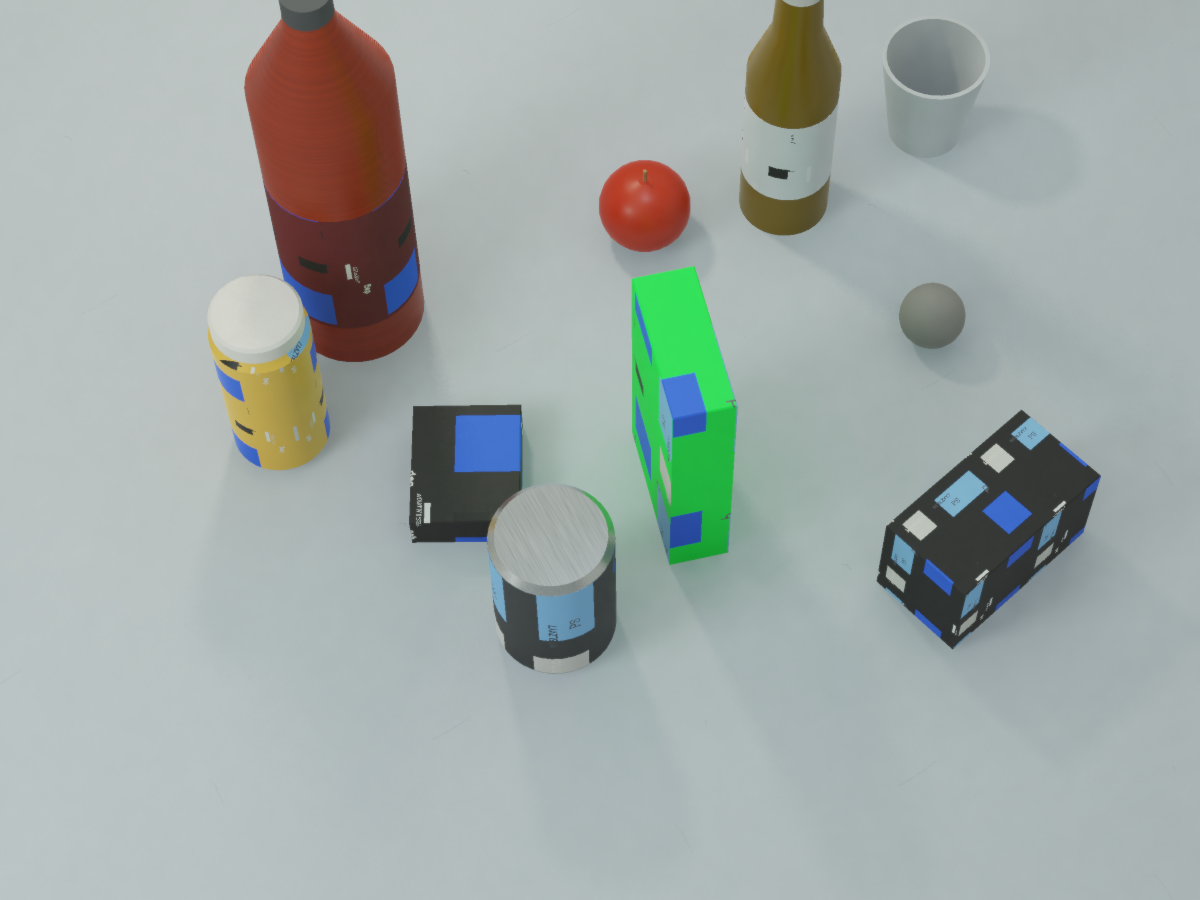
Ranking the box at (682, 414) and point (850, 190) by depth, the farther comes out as point (850, 190).
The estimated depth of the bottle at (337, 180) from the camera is 1.47 m.
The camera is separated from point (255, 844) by 1.47 m.
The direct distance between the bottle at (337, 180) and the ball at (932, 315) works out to 0.40 m.
